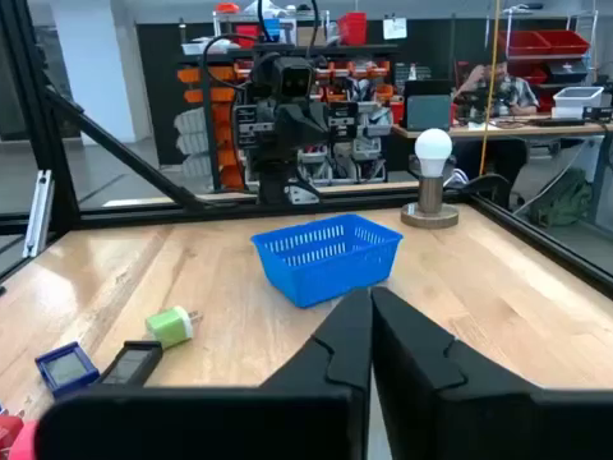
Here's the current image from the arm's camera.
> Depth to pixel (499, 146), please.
Approx. 243.8 cm.
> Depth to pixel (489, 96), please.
Approx. 228.4 cm.
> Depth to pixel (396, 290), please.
Approx. 47.6 cm.
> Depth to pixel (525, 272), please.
Approx. 49.6 cm.
